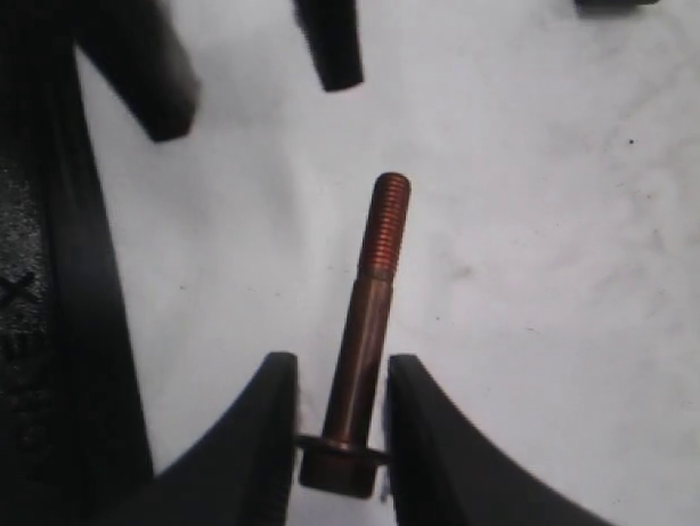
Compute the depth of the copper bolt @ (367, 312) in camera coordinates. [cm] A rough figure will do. 12 cm.
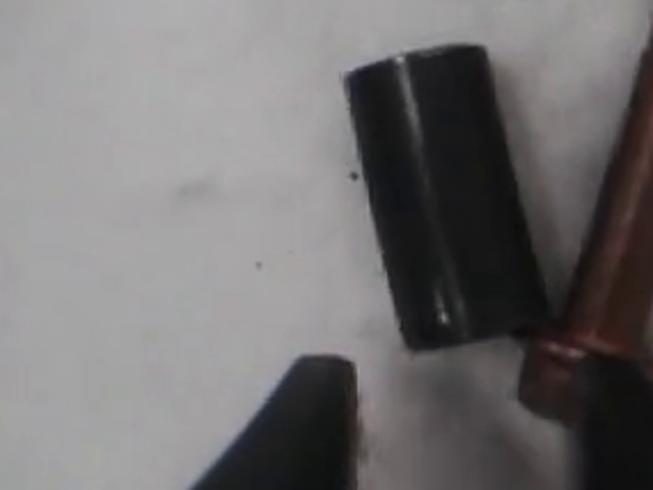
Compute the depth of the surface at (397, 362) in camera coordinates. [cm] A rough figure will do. 14 cm.
